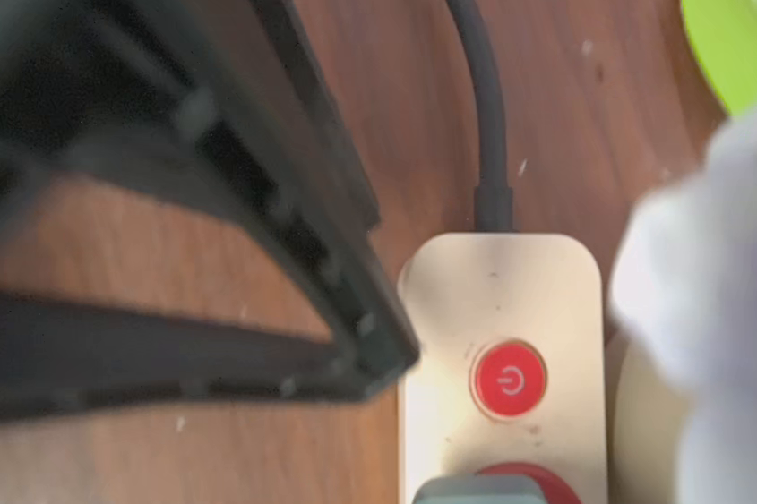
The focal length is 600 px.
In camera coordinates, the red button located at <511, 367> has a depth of 12.8 cm.
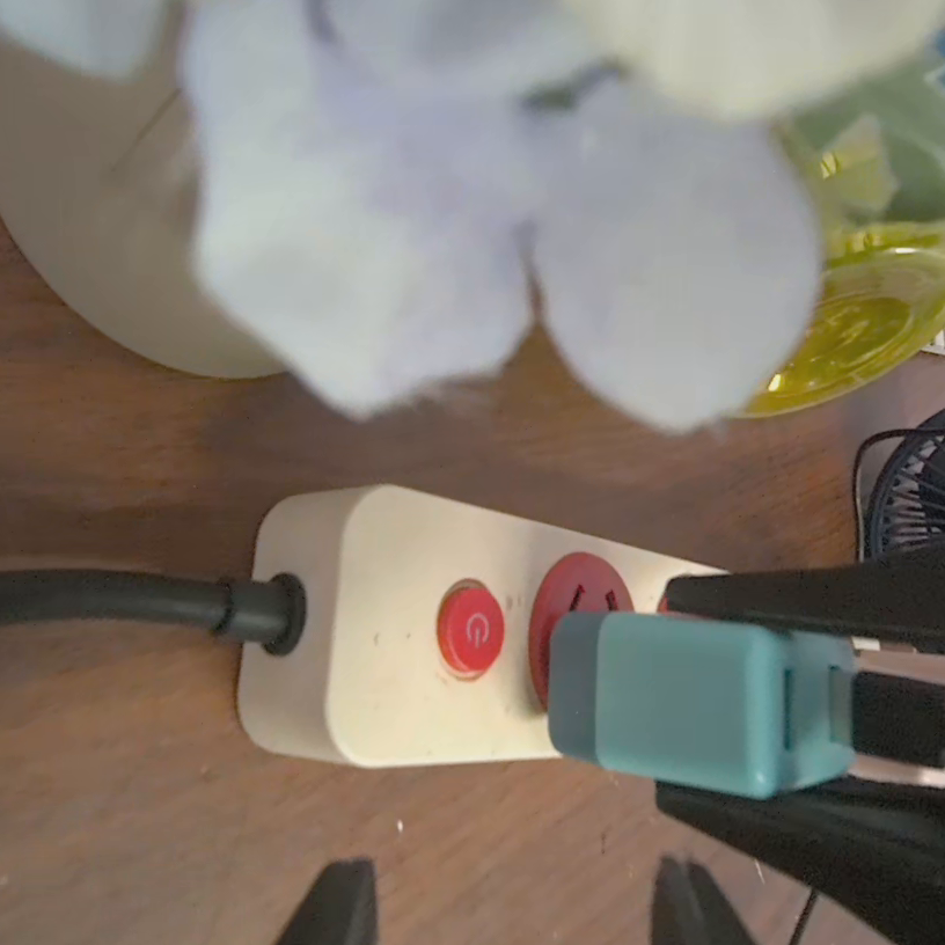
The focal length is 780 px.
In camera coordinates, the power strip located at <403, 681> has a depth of 14.8 cm.
